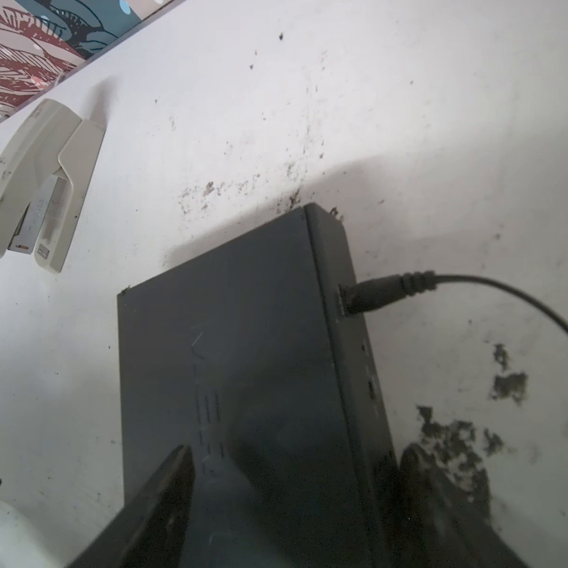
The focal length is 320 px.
**To measure how far the white stapler at [26, 211] is from the gripper, holding the tape's zero end at the gripper, which way would the tape run as seen from the camera, left or right?**
left

**If I'm looking into the lens and want the white stapler at [26, 211] moved next to the black power lead at [392, 285], do I move it to my right or left?**
left

**If this picture were projected onto a screen, which side would the black power lead at [392, 285] be on for the audience in front: right or left?**
right

